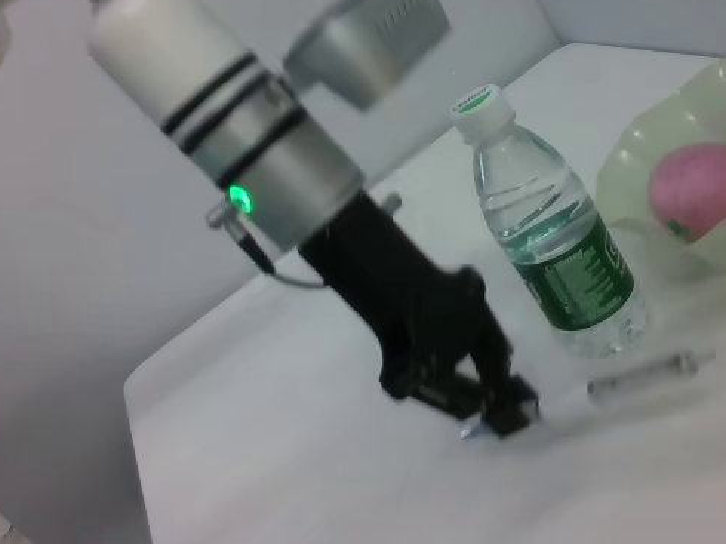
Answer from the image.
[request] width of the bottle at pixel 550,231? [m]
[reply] 0.060
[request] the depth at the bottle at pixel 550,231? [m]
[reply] 0.508
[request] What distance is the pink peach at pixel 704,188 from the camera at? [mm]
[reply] 550
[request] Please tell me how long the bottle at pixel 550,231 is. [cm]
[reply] 18.1
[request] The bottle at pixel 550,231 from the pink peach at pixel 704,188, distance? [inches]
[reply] 4.3
